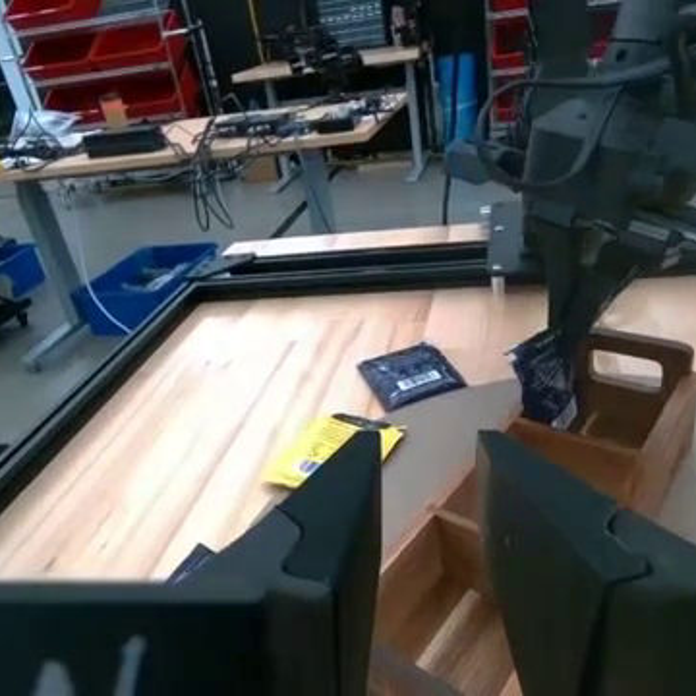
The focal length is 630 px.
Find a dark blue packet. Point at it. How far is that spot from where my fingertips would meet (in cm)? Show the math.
Where the fingertips would meet: at (432, 463), depth ≈ 11.0 cm
Dark blue packet: at (410, 376), depth ≈ 46.4 cm
Ahead = object depth − fingertip depth = 46.4 − 11.0 = 35.4 cm
Right of the fingertips ≈ 1.7 cm
Down from the fingertips ≈ -0.3 cm
Distance = √(ahead² + right² + down²) = √(35.4² + 1.7² + (-0.3)²) = 35.4 cm
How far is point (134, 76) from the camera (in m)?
4.038
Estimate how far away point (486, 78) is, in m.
3.920
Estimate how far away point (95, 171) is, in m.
2.012
